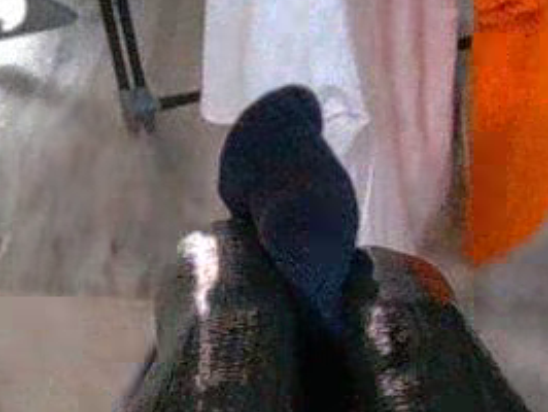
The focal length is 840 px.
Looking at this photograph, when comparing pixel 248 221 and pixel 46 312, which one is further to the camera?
pixel 46 312

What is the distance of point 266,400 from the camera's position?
6.3cm

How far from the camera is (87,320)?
0.944m

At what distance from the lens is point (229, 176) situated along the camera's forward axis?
8.9 centimetres

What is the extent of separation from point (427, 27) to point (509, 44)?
0.081 m

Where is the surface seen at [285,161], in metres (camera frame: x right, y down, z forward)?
(0.001, -0.004, 0.081)

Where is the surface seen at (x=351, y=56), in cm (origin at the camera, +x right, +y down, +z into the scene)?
(5.4, -10.5, 59.6)

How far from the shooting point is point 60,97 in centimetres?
125.5

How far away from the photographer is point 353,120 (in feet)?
2.036

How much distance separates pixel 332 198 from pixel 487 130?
0.727m

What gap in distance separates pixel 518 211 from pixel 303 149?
82.0 centimetres

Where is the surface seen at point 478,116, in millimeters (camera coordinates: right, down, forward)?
(185, -80, 762)

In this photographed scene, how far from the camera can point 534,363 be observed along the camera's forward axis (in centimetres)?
88.4

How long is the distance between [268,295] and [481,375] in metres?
0.019

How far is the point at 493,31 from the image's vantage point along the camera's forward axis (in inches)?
26.58

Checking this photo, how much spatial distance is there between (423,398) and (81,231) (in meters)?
1.020

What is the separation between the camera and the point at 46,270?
1.005m

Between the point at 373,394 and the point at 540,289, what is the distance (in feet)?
3.065

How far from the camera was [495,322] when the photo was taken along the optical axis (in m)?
0.920
